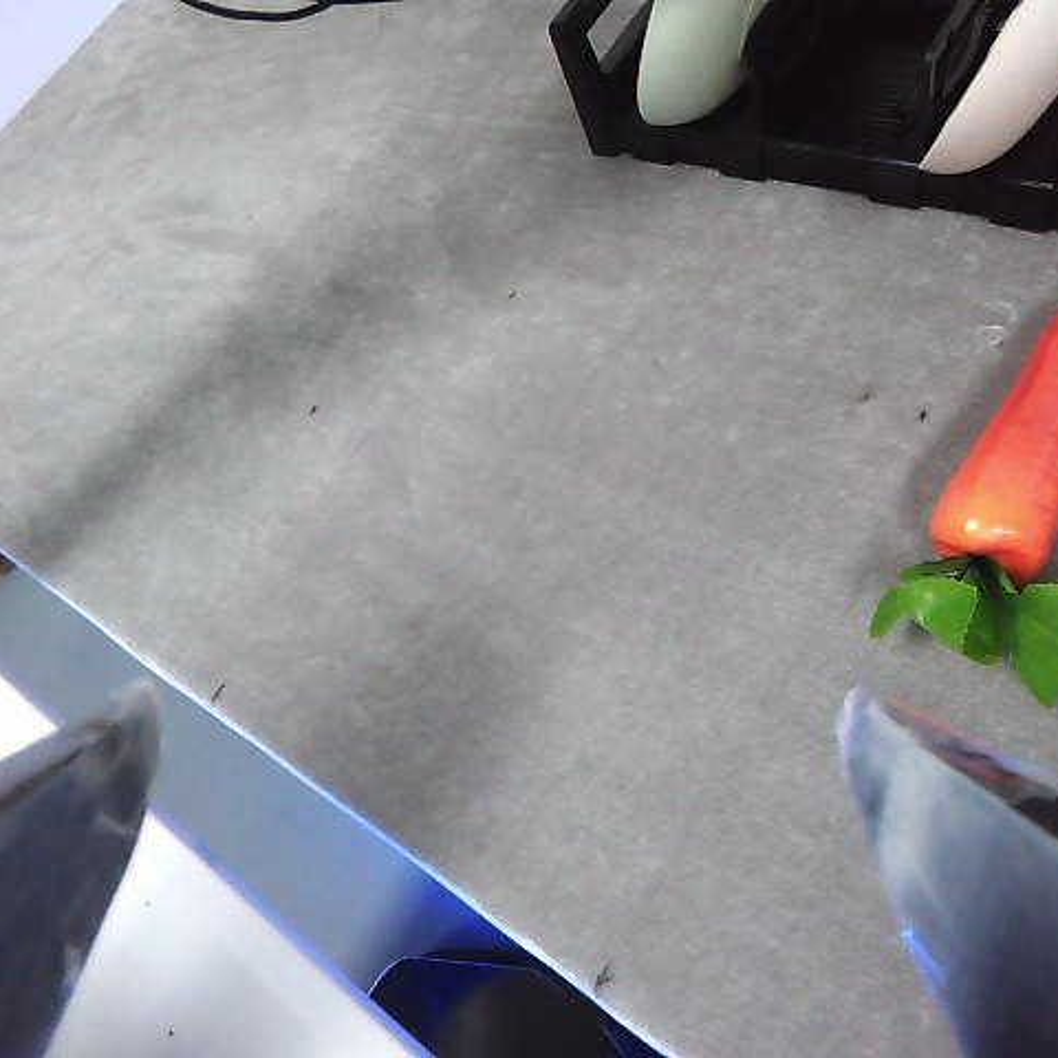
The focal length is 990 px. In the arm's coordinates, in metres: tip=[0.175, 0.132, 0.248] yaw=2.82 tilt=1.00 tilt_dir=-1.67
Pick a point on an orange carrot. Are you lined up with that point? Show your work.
Orange carrot: pixel (999, 512)
Going straight down, the gripper lands at: (733, 1001)
Gap right in the image ≈ 0.110 m
Gap up in the image ≈ 0.139 m
Image right, in the arm's axes = (cos(yaw), sin(yaw)) = (cos(2.82), sin(2.82)) = (-0.949, 0.316)
Image up, in the arm's axes = (-sin(yaw), cos(yaw)) = (-0.316, -0.949)
Move = gap right * image right + gap up * image up = 0.110 * (-0.949, 0.316) + 0.139 * (-0.316, -0.949) = (-0.148, -0.097) m
Target = tip + move = (0.175, 0.132) + (-0.148, -0.097) = (0.027, 0.035) m
Distance to move = sqrt((-0.148)^2 + (-0.097)^2) = 0.177 m
Lined up (within 0.02 m)? 0.177 >= 0.02, so no
